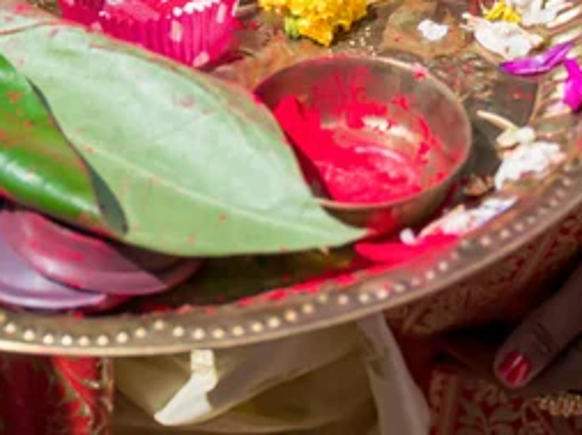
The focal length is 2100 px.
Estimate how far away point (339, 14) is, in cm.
81.8
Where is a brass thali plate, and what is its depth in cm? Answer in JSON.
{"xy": [228, 288], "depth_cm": 71.4}
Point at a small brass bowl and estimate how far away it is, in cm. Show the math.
Position in the image: (394, 134)
Endpoints: (304, 60), (452, 185)
Apparent size = √((452 − 304)² + (185 − 60)²) = 194 px
Actual size ≈ 7.1 cm
Depth = focal length × actual size ÷ apparent size = 2100 × 7.1 ÷ 194 = 76.9 cm
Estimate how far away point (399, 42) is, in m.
0.83
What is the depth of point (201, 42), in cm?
80.8
